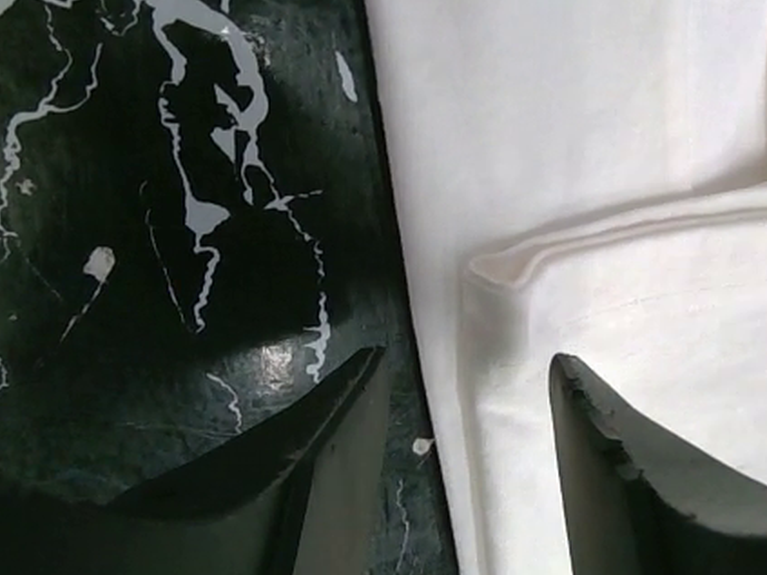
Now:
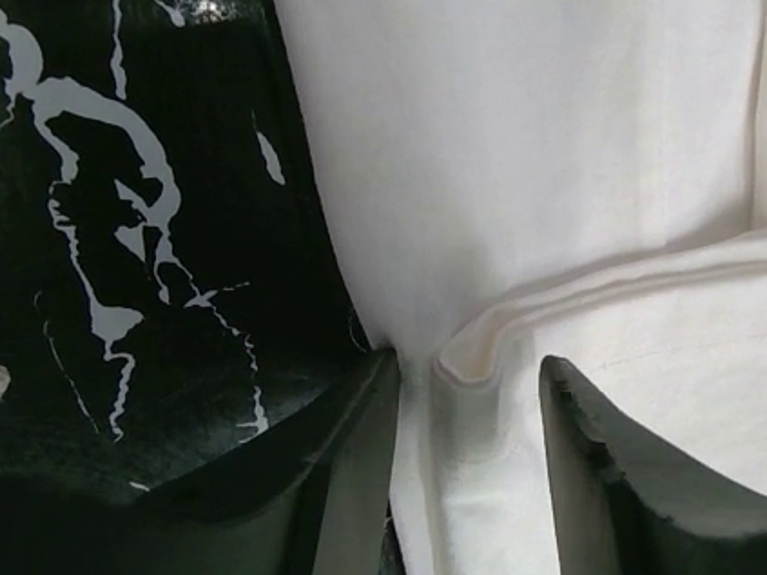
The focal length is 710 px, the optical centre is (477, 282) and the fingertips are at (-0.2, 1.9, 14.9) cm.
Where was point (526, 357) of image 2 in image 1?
[557, 285]
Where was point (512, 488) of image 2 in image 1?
[541, 412]
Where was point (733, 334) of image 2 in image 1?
[756, 276]
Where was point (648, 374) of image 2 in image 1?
[675, 314]
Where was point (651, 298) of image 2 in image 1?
[679, 236]
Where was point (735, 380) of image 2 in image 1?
[758, 322]
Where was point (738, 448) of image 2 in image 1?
[763, 394]
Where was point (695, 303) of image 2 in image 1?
[720, 244]
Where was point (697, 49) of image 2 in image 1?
[720, 5]
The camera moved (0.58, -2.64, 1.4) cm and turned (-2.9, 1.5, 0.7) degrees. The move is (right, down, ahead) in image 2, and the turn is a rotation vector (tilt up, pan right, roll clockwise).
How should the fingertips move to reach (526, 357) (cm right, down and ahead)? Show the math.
In image 1: (557, 285)
Lens distortion: small
Without the rotation = (557, 285) rotated by (2.9, -1.5, -0.7) degrees = (538, 248)
Shift in y = 248 - 357 = -109 px
Pixels from centre = 248 - 282 = -34 px
Depth = (focal length × move down - pixels from centre × move ahead) / shift = (710 × (-2.64) - (-34) × 1.4) / (-109) = (-1874.4 - (-47.6)) / (-109) = -1826.8 / (-109) = 16.8 cm
Right of the camera = (x - centre x) × depth / focal length = (526 - 477) × 16.8 / 710 = 1.2 cm
Down from the camera = (y - centre y) × depth / focal length = (357 - 282) × 16.8 / 710 = 1.8 cm
Offset = (right, down, depth) - fingertips = (1.2, 1.8, 16.8) - (-0.2, 1.9, 14.9) = (1.4, -0.1, 1.9) cm
Would closing now pinch that exact spot? maybe
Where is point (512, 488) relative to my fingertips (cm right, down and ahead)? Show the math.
In image 1: (541, 412)
Lens distortion: small
Without the rotation = (541, 412) rotated by (2.9, -1.5, -0.7) degrees = (523, 374)
Shift in y = 374 - 488 = -114 px
Pixels from centre = 374 - 282 = 92 px
Depth = (focal length × move down - pixels from centre × move ahead) / shift = (710 × (-2.64) - 92 × 1.4) / (-114) = (-1874.4 - 128.8) / (-114) = -2003.2 / (-114) = 17.6 cm
Right of the camera = (x - centre x) × depth / focal length = (512 - 477) × 17.6 / 710 = 0.9 cm
Down from the camera = (y - centre y) × depth / focal length = (488 - 282) × 17.6 / 710 = 5.1 cm
Offset = (right, down, depth) - fingertips = (0.9, 5.1, 17.6) - (-0.2, 1.9, 14.9) = (1.1, 3.2, 2.7) cm
Would closing now pinch that exact spot? no
